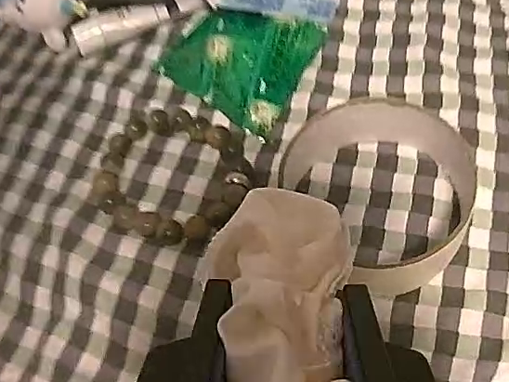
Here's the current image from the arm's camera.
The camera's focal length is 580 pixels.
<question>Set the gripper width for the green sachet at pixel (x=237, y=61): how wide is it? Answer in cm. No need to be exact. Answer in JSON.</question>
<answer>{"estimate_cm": 6}</answer>
